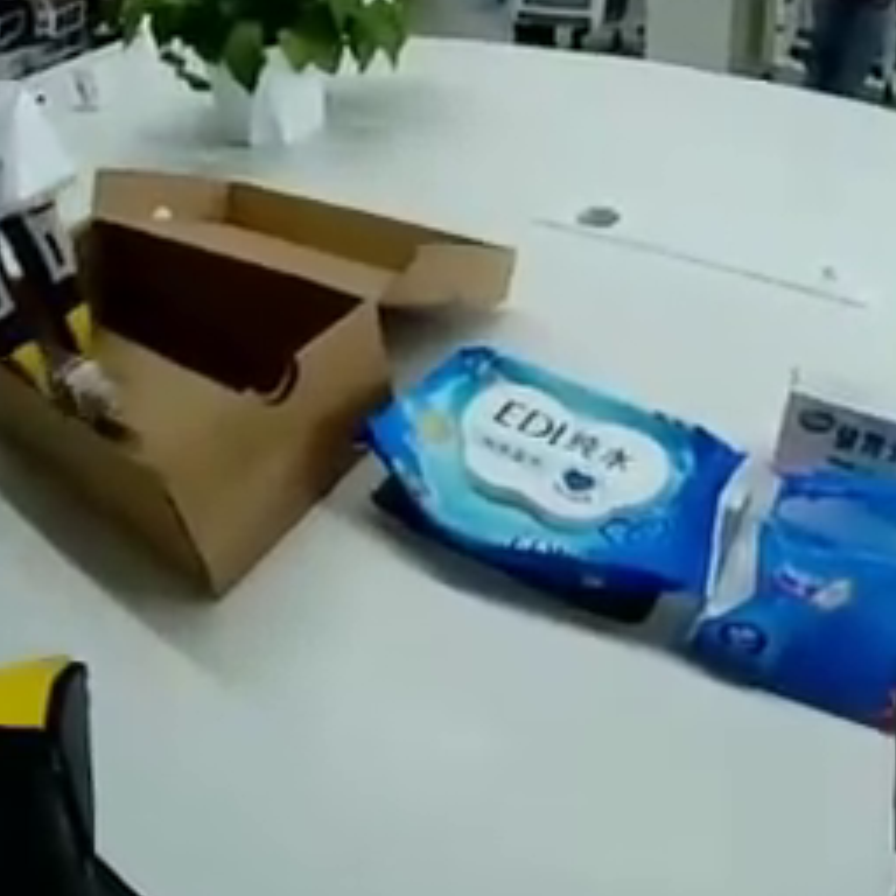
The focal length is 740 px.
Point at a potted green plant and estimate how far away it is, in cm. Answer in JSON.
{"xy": [257, 8], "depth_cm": 72.5}
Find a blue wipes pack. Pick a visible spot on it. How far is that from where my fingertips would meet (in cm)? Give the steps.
Where the fingertips would meet: at (551, 648), depth ≈ 12.8 cm
Blue wipes pack: at (551, 481), depth ≈ 34.6 cm
Forward = object depth - fingertip depth = 34.6 - 12.8 = 21.8 cm
Right of the fingertips ≈ 1.8 cm
Down from the fingertips ≈ 0.8 cm
Distance = √(forward² + right² + down²) = √(21.8² + 1.8² + 0.8²) = 21.9 cm
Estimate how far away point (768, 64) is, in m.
3.240
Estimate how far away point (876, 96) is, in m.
2.614
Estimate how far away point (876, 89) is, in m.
2.587
